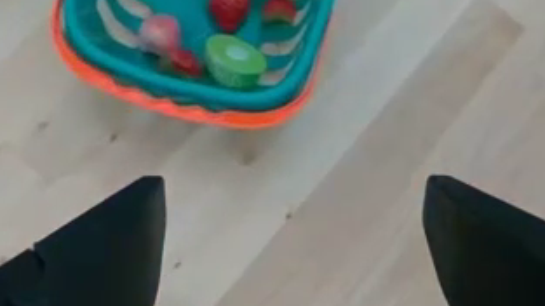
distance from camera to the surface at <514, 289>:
8.0 centimetres.
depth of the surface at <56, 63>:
41.2 centimetres.
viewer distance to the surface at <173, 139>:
41.1 centimetres.
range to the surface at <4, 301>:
6.1 centimetres.
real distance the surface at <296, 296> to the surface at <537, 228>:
32.6 centimetres.
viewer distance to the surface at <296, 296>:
39.7 centimetres.
